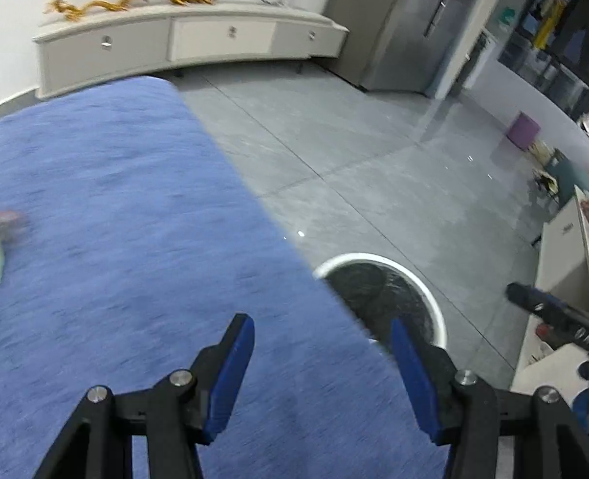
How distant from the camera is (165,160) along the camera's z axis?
238 mm

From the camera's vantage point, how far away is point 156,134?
258 millimetres

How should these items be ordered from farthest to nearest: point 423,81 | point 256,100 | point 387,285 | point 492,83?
1. point 492,83
2. point 423,81
3. point 256,100
4. point 387,285

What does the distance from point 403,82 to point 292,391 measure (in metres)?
2.386

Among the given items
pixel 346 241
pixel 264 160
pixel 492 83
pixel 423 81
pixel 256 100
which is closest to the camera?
pixel 346 241

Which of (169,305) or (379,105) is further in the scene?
(379,105)

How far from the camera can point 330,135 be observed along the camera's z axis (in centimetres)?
130.5

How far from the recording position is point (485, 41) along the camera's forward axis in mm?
2339

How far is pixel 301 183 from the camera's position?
1.028 metres

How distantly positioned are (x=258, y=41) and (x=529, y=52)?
354.6 cm

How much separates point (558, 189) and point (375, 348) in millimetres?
2298

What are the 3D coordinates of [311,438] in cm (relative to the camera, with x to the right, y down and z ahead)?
(0.7, 10.5, 13.3)

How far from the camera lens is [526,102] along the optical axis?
2620 mm

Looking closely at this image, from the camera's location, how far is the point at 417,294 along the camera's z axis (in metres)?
0.501

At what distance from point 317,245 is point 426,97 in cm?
229.2

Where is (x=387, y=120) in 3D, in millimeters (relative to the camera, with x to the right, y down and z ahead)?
(550, -719, 1642)

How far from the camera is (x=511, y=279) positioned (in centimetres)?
101.6

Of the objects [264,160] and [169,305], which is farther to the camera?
[264,160]

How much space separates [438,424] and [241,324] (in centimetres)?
7.5

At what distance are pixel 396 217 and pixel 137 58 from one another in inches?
51.39

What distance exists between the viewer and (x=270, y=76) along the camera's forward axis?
161.4 centimetres

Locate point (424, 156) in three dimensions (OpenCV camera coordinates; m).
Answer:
(0.692, -0.451, 1.461)

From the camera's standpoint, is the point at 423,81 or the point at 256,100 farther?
the point at 423,81
